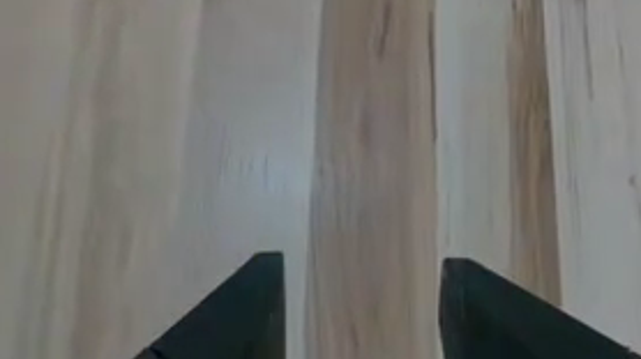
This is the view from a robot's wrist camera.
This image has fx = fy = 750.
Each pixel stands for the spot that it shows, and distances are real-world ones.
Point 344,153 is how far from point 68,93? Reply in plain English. Measured point to point, point 68,93 and point 344,153 are 0.097 m apart.
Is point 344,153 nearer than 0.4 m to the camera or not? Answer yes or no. yes
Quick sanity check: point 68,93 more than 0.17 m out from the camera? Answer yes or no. yes
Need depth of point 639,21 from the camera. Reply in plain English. The camera depth at point 639,21 is 0.302 m.
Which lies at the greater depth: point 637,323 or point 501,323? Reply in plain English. Of point 637,323 and point 501,323, the one farther from the camera is point 637,323.
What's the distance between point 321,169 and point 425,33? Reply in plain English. The estimated distance from point 425,33 to point 321,169 is 0.069 m.
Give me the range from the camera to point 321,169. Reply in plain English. The camera sees point 321,169 at a depth of 0.257 m.
